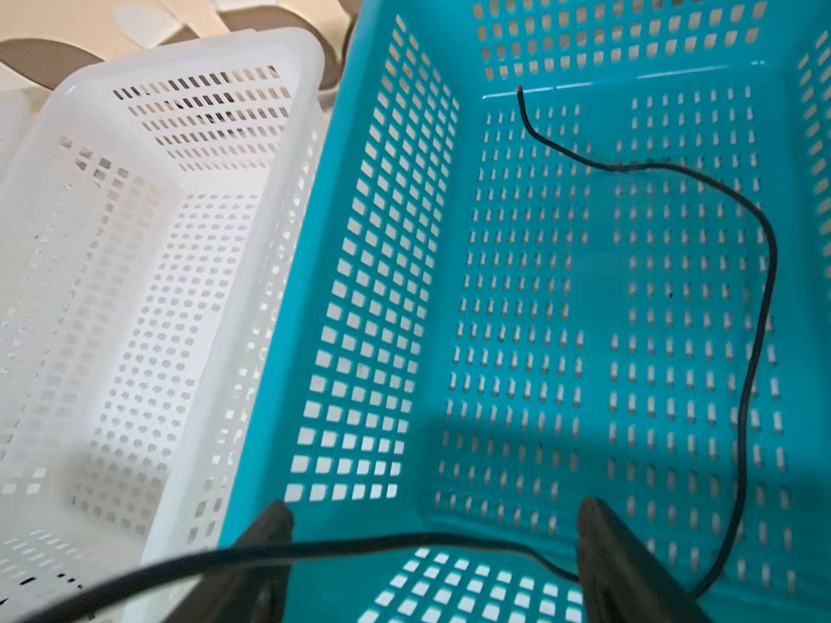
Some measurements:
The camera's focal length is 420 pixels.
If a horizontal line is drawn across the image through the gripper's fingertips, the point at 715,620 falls below it.
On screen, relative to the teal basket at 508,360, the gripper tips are lower.
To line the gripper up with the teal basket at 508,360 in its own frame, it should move 47 mm right and 61 mm down.
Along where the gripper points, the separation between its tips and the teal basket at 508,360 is 141 mm.
